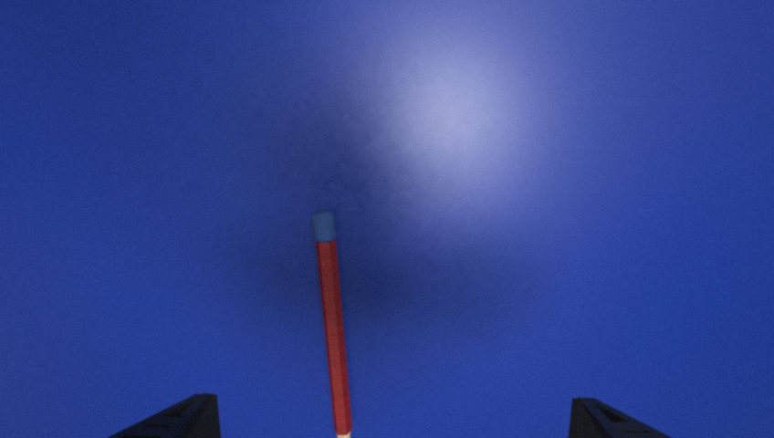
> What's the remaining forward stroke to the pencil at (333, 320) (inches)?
4.2
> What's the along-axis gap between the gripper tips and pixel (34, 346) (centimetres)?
12.0
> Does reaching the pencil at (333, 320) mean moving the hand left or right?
left
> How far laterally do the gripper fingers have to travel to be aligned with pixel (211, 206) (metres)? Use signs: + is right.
-0.093
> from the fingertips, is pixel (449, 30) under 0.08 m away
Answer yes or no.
no
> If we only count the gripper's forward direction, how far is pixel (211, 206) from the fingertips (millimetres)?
117
